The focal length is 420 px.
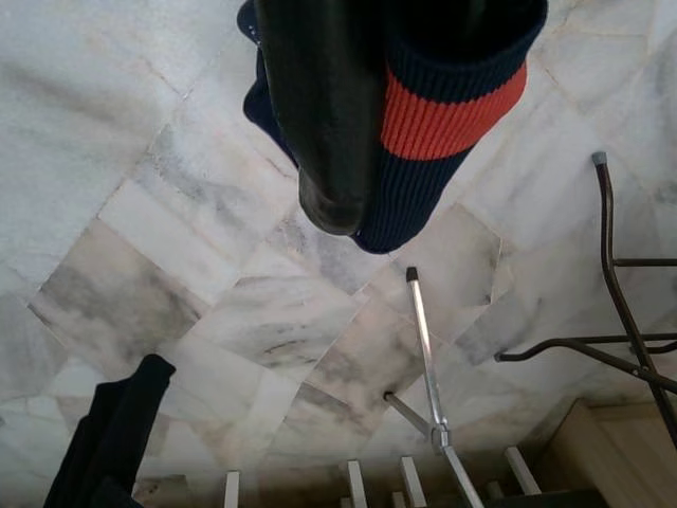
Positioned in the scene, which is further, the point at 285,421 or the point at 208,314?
the point at 285,421

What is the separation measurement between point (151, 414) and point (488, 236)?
774 millimetres

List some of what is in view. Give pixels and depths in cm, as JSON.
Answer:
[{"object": "ribbed red-striped cuff", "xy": [456, 101], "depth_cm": 5.8}]

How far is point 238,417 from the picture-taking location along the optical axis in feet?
3.792

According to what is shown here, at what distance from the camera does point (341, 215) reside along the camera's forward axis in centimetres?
8.0

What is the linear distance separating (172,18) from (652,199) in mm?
1064

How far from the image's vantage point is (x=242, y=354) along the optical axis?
3.353 feet

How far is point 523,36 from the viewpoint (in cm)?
5.3

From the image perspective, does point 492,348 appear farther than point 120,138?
Yes

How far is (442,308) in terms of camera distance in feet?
3.388

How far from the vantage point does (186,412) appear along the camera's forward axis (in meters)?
1.114

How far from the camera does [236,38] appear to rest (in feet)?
2.216

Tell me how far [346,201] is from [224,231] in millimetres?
800

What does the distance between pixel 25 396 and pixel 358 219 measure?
4.034 feet

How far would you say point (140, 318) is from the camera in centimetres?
92.1

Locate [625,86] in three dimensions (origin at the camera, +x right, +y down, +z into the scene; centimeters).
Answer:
(55.9, -34.1, 81.5)

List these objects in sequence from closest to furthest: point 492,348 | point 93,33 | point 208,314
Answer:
point 93,33, point 208,314, point 492,348

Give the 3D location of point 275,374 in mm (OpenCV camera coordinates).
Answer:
(-161, 288, 1076)
